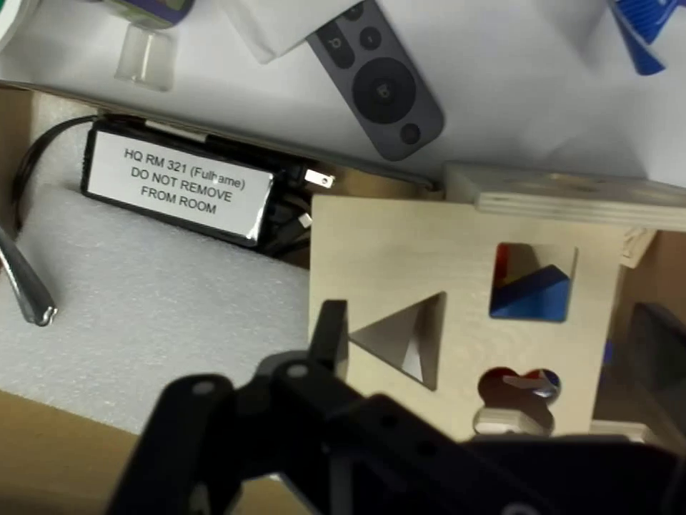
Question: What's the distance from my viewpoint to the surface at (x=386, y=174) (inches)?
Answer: 12.3 in

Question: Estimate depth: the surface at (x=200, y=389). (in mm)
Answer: 109 mm

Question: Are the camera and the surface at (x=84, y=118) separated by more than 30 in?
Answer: no

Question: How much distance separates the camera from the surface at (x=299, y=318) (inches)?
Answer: 12.1 in

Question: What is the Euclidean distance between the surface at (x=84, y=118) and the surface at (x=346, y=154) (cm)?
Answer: 15.7 cm

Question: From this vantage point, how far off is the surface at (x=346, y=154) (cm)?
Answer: 34.2 cm

